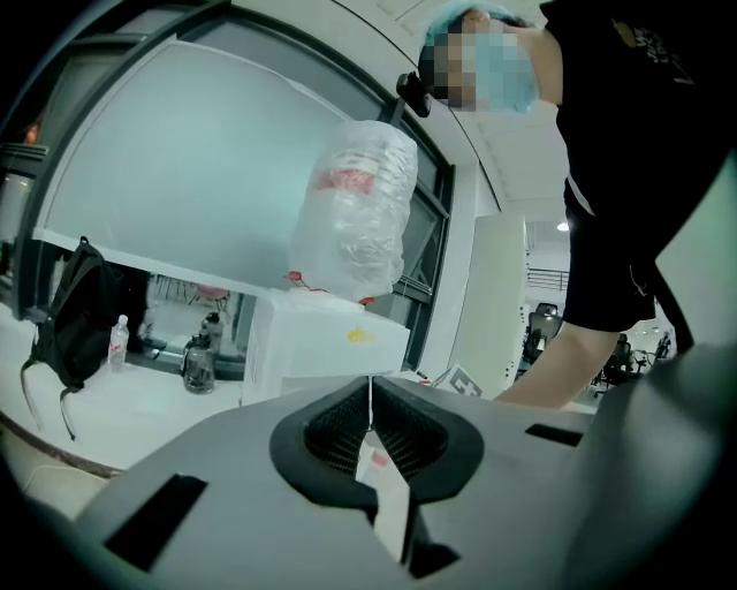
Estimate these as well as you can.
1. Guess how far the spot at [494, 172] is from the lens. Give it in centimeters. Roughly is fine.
Depth: 185 centimeters.
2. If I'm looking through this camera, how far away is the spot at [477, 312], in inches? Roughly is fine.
It's roughly 53 inches from the lens.
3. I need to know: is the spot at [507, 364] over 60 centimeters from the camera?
Yes
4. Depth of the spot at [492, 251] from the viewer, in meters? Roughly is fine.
Roughly 1.33 meters from the viewpoint.
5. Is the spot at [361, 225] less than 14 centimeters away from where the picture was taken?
No
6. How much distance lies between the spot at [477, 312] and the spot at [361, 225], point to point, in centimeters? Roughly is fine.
143 centimeters or so.
